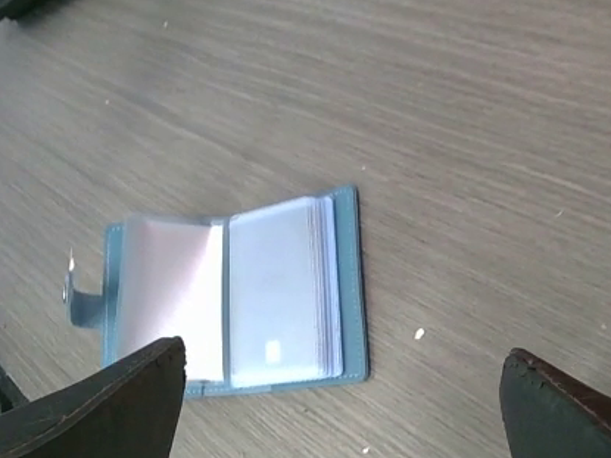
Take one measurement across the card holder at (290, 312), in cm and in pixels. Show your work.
Actual size ≈ 10.2 cm
Edge pixels: (208, 219), (226, 393)
Size in pixels = √((226 - 208)² + (393 - 219)²) = 175 px
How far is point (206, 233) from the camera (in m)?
0.337
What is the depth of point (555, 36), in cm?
26.9
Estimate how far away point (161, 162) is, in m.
0.389
